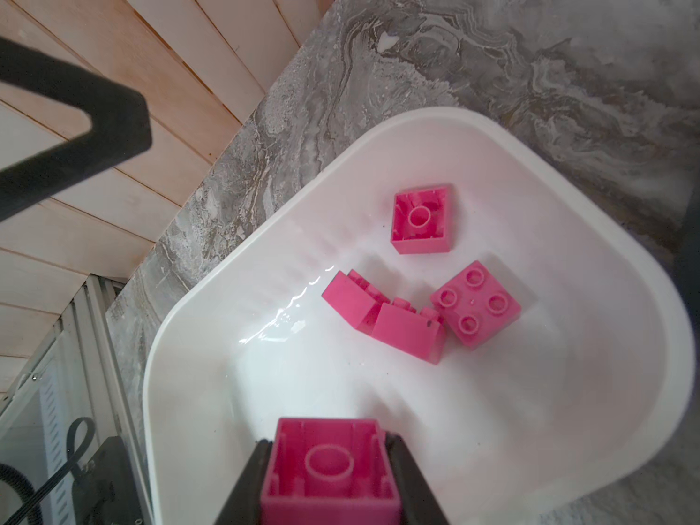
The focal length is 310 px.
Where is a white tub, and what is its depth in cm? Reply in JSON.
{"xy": [535, 417], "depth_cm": 14.9}
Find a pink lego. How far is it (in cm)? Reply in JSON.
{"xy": [472, 301], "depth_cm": 15.9}
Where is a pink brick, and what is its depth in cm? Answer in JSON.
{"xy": [423, 208], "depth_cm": 18.5}
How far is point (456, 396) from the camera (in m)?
0.168
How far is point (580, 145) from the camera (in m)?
0.177
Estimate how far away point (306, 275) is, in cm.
23.1
